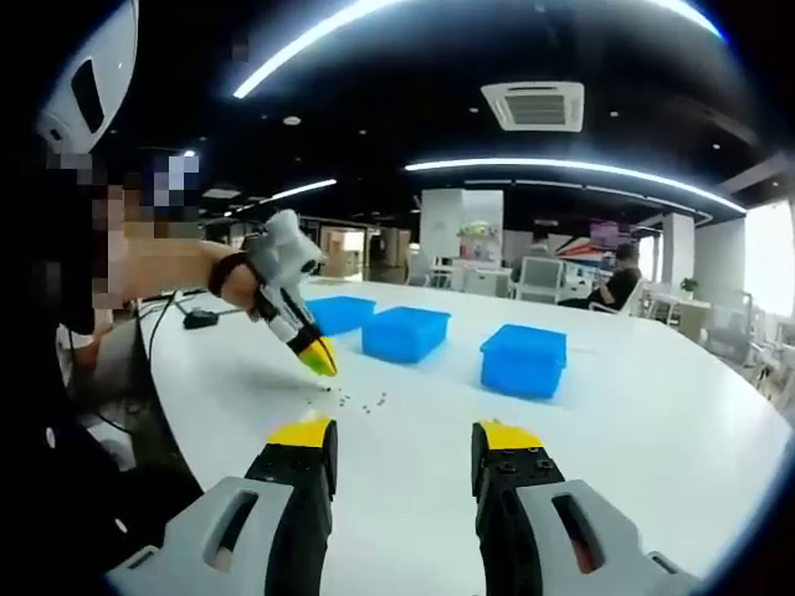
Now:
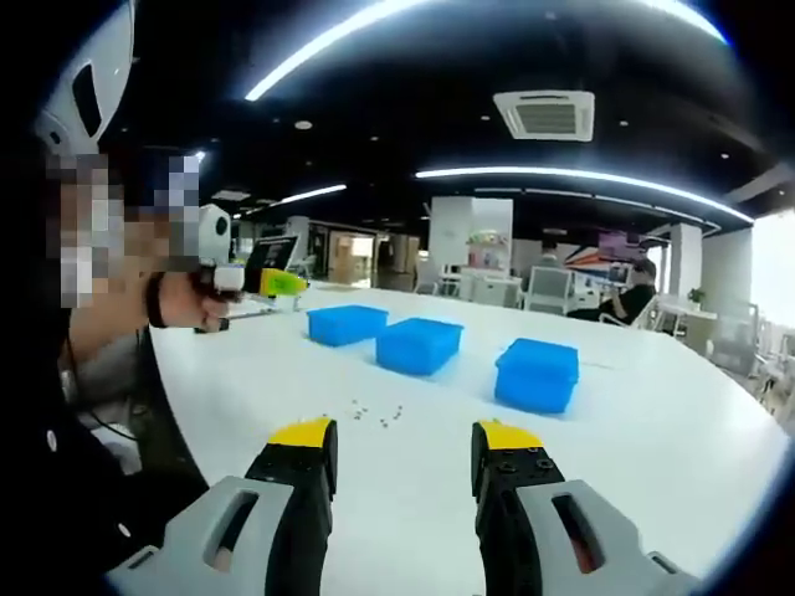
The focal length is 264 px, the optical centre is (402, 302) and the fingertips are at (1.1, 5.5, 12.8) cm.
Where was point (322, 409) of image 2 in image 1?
[308, 398]
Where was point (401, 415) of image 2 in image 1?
[385, 402]
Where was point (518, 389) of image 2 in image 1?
[505, 374]
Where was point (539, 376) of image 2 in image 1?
[527, 362]
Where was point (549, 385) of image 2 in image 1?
[537, 371]
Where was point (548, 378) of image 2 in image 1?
[535, 363]
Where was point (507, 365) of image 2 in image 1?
[493, 351]
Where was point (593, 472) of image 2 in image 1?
[583, 459]
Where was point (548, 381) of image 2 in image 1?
[535, 367]
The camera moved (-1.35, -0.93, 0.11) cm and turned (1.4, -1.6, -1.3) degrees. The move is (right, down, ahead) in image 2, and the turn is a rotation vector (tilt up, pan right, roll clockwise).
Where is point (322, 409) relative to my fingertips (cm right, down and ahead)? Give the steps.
Same point in image 1: (308, 398)
Lens distortion: too large to triangulate
Estimated depth ≈ 29.2 cm
Right of the camera ≈ -9.7 cm
Down from the camera ≈ 13.2 cm
Offset = (right, down, depth) - fingertips = (-9.7, 13.2, 29.2) - (1.1, 5.5, 12.8) = (-10.8, 7.7, 16.4) cm
Between the fingers? no
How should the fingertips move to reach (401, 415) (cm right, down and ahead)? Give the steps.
Same point in image 1: (385, 402)
Lens distortion: too large to triangulate
Estimated depth ≈ 29.7 cm
Right of the camera ≈ 0.0 cm
Down from the camera ≈ 13.7 cm
Offset = (right, down, depth) - fingertips = (0.0, 13.7, 29.7) - (1.1, 5.5, 12.8) = (-1.1, 8.2, 16.9) cm
Between the fingers? no
